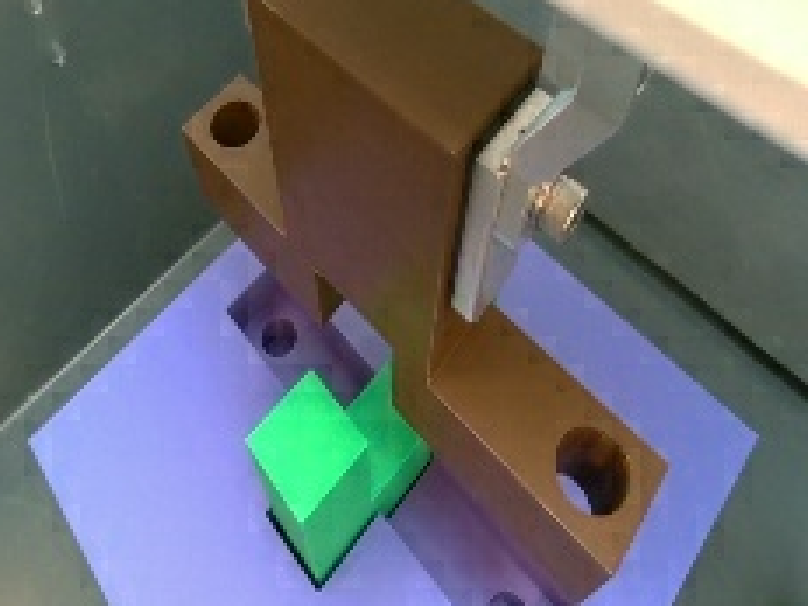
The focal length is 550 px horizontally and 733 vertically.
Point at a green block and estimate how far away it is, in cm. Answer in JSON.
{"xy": [313, 464], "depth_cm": 18.0}
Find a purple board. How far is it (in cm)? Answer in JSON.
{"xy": [152, 467], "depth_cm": 23.7}
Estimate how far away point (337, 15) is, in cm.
11.7
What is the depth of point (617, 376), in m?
0.245
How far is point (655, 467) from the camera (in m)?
0.145
